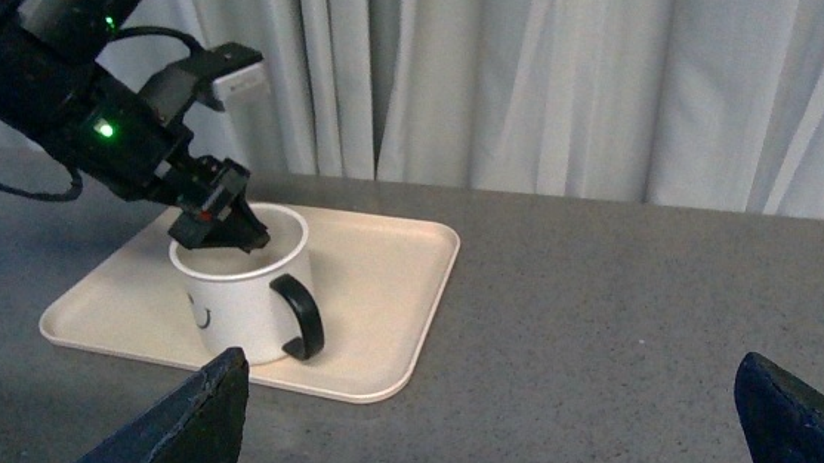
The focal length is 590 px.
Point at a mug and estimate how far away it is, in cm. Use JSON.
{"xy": [252, 299], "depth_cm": 39.6}
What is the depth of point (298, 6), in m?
0.59
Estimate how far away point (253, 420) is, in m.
0.39
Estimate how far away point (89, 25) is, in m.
0.31
